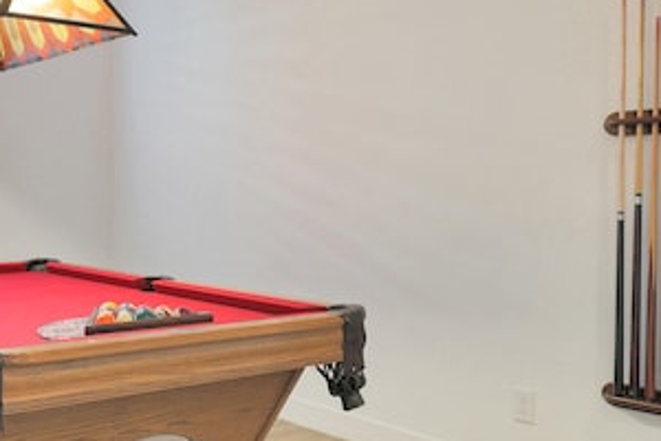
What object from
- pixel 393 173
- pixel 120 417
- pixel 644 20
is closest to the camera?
pixel 120 417

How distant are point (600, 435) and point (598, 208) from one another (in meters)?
0.78

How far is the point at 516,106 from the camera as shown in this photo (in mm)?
3334

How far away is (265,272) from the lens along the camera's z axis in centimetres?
437

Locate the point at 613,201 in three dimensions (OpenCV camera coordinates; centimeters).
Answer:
(95, -7, 308)

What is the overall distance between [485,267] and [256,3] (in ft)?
6.24

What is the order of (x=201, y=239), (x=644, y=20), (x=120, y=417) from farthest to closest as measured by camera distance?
(x=201, y=239) → (x=644, y=20) → (x=120, y=417)

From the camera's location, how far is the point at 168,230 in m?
5.02

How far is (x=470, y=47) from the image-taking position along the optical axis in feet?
11.4

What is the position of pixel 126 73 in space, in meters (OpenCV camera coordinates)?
(-1.34, -0.96, 5.33)

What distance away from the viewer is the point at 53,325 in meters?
2.08

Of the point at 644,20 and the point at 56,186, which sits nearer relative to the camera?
the point at 644,20

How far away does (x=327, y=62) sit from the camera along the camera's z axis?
4036mm

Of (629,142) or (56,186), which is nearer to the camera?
(629,142)

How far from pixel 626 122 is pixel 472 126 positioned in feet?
2.13

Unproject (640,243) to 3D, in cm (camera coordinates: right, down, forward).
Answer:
(99, 7, 298)

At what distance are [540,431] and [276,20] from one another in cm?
229

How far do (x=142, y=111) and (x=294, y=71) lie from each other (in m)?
1.44

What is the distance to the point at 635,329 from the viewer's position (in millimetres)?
2966

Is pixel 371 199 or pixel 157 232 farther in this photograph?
pixel 157 232

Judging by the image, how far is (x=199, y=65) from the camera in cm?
475

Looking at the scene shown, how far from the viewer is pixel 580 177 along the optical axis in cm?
316

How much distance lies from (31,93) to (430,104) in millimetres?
2717
